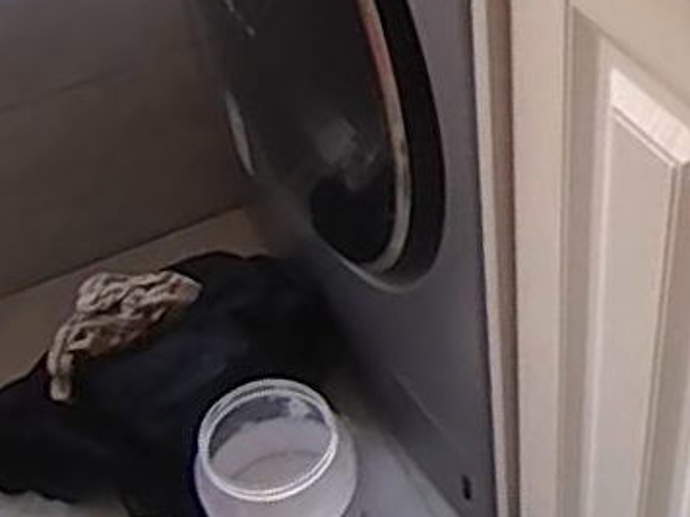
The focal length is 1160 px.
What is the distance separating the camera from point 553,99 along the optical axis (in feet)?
2.09

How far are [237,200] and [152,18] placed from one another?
0.840ft

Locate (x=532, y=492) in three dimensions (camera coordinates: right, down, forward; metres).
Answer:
(0.147, 0.184, 0.899)

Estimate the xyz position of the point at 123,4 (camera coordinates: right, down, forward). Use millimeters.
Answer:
(-232, -265, 1231)

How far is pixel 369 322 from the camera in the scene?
1.12 m

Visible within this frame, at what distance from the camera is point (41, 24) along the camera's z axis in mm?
1214

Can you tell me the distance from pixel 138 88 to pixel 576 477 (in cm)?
70.9

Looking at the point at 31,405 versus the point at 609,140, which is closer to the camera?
the point at 609,140

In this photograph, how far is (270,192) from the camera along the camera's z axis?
1370 mm

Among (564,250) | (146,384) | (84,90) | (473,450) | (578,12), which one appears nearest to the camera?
(578,12)

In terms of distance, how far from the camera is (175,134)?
134.3 cm

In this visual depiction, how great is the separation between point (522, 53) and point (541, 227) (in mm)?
120

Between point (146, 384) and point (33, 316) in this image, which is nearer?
point (146, 384)

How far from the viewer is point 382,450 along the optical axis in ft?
3.70

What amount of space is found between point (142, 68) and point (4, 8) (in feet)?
0.53

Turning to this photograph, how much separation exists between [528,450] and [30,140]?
27.37 inches

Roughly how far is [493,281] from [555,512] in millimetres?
200

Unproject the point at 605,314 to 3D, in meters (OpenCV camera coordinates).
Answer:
(0.152, 0.033, 0.668)

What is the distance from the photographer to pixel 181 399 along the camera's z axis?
1044 mm

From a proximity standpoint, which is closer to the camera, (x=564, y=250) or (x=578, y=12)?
(x=578, y=12)

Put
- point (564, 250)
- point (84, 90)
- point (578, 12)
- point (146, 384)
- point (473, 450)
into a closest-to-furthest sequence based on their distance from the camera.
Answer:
point (578, 12), point (564, 250), point (473, 450), point (146, 384), point (84, 90)

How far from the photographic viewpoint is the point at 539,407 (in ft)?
2.74

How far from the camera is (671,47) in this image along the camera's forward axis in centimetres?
51.5
